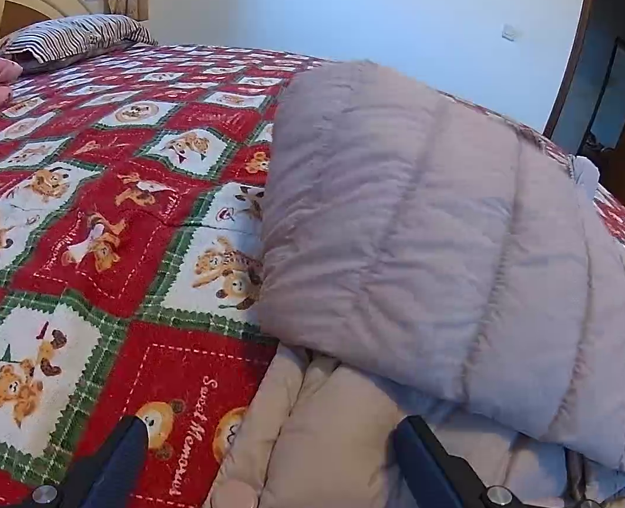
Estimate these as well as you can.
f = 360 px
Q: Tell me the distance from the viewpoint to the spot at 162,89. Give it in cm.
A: 49.3 centimetres.
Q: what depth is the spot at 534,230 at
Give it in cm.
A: 12.2 centimetres.
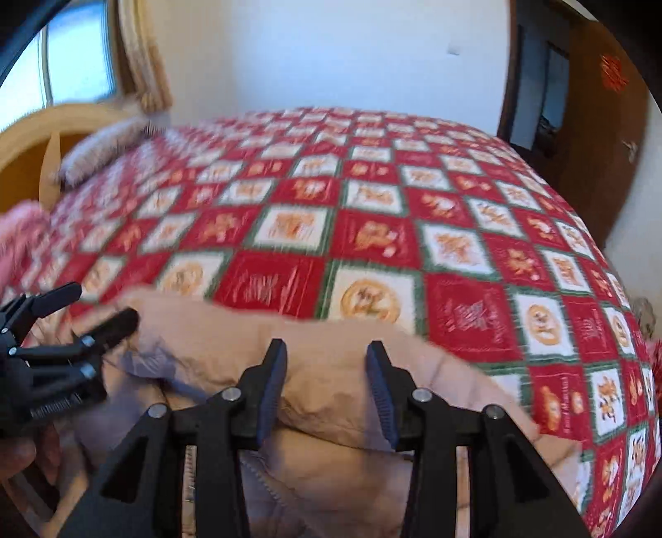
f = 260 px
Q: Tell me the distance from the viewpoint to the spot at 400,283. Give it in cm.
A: 23.0 centimetres.
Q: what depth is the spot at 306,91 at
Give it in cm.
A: 139.8 centimetres.
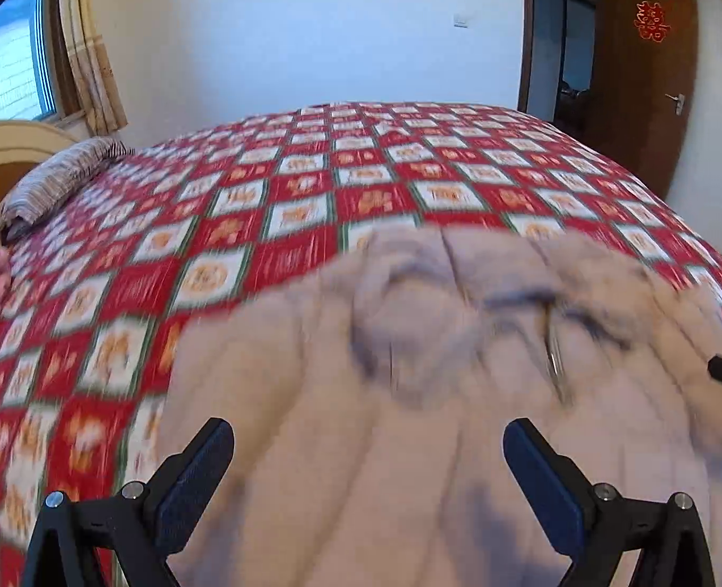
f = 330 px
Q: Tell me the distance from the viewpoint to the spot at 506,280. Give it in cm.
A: 24.7 centimetres.
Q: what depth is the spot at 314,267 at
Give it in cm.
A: 31.1 centimetres.
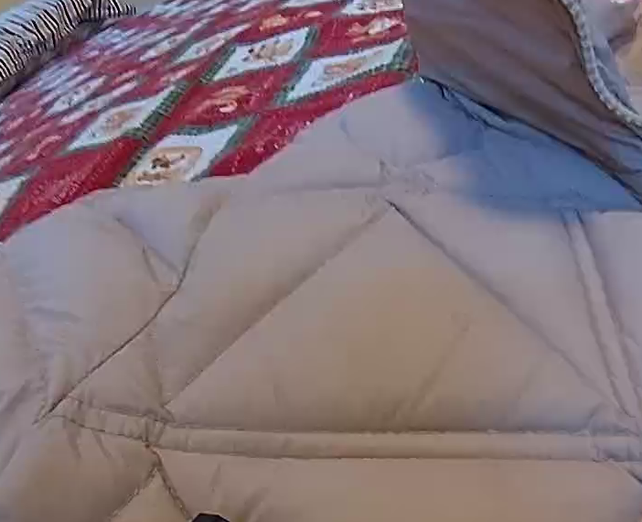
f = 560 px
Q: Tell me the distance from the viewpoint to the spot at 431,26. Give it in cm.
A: 19.7 centimetres.
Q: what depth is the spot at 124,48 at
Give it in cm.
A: 80.4 centimetres.
